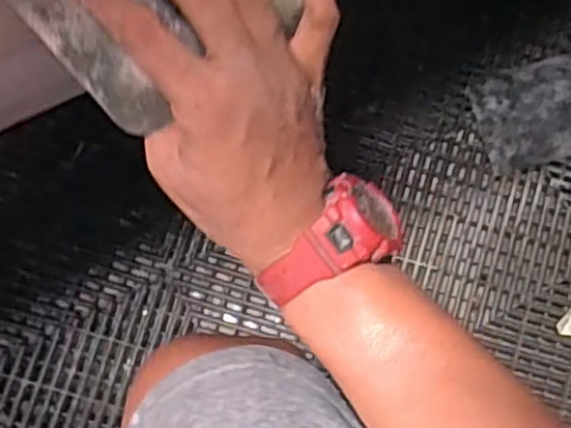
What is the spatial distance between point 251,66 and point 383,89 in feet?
1.527

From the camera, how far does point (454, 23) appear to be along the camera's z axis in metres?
0.784

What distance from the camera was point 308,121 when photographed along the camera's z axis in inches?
14.69

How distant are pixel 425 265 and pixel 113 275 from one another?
32.1 centimetres

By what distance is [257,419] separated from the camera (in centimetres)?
40.6

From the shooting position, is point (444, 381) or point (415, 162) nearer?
point (444, 381)

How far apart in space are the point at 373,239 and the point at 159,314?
416 mm

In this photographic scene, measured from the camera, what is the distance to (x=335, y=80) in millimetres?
779

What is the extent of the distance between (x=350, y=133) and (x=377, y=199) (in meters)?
0.383

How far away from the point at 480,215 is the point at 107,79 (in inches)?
19.30

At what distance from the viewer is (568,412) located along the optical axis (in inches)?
27.84

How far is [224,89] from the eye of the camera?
340 millimetres

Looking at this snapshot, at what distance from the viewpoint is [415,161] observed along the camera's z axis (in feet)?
2.526

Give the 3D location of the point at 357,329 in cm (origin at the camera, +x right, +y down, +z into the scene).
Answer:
(3.7, 5.9, 36.0)

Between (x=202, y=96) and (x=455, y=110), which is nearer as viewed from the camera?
(x=202, y=96)

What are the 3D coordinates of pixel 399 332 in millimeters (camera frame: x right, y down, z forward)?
(58, 60, 355)

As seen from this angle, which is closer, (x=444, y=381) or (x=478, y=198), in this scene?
(x=444, y=381)

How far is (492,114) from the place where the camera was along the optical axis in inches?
30.47

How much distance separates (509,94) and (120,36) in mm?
548

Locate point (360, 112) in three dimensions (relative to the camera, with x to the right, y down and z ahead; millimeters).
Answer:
(84, -108, 784)

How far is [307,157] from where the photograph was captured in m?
0.375
